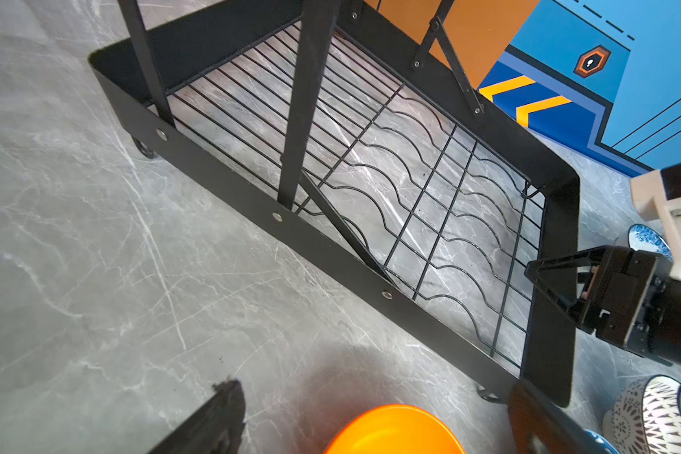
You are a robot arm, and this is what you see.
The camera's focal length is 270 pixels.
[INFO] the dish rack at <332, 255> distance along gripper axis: 4.9 in.
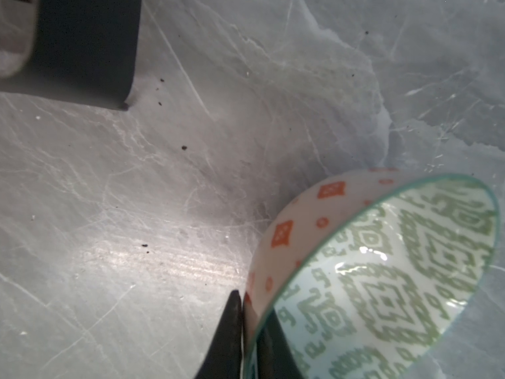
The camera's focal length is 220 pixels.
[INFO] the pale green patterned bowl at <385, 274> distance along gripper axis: 1.1 in.
